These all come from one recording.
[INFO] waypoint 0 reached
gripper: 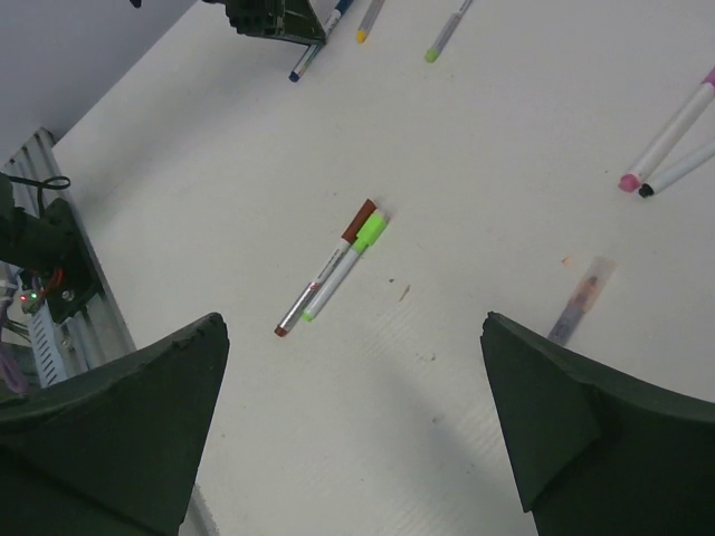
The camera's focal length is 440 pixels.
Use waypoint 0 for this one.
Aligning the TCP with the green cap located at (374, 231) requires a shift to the right.
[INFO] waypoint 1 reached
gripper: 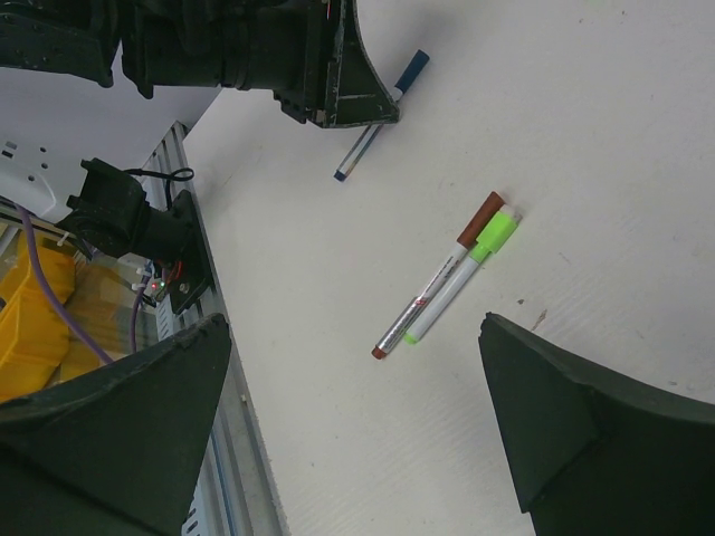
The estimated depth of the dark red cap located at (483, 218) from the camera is 29.0 cm.
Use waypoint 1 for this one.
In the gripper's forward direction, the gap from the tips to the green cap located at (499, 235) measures 11.4 cm.
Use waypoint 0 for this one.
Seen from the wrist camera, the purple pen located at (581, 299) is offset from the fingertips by 14.9 cm to the right.
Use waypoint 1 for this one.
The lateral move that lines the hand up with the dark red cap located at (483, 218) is 8.4 cm to the right.
